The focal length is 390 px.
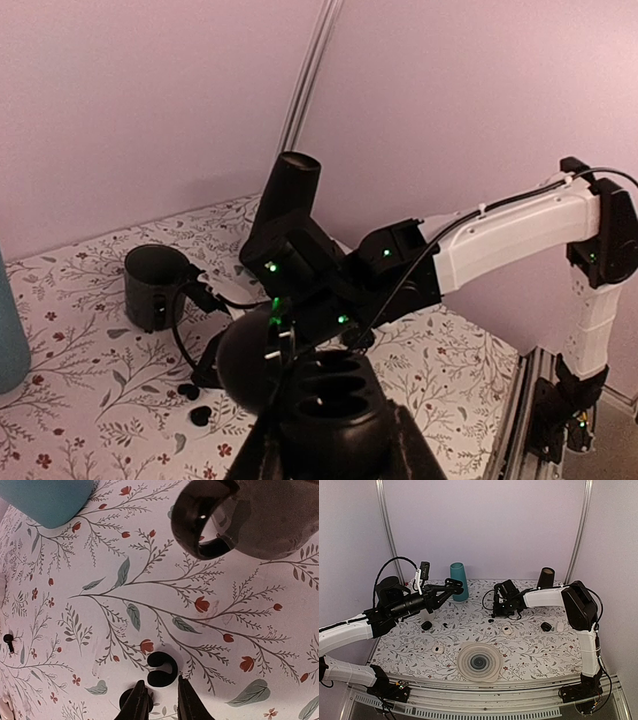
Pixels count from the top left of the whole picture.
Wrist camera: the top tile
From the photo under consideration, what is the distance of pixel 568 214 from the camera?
316 millimetres

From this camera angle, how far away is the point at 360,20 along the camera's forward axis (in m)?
0.77

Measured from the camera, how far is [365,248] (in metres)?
0.37

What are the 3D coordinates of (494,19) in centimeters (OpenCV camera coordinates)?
(33.4, -42.1, 61.7)

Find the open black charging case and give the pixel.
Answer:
(326, 419)

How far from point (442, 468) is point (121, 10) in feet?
2.48

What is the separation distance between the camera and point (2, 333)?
30.1 cm

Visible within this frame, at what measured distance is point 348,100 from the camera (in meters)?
0.84

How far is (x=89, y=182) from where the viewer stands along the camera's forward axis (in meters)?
0.55

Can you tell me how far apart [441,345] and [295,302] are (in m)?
0.42

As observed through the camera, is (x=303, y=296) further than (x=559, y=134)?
No

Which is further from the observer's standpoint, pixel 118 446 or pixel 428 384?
pixel 428 384

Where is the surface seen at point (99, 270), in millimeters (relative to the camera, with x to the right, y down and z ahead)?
(-344, 50, 550)

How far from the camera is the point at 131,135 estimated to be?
57.9 centimetres

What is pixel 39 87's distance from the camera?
0.41 meters

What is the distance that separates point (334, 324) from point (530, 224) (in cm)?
20.3

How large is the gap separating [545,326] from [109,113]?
2.956ft

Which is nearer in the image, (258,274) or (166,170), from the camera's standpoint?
(258,274)
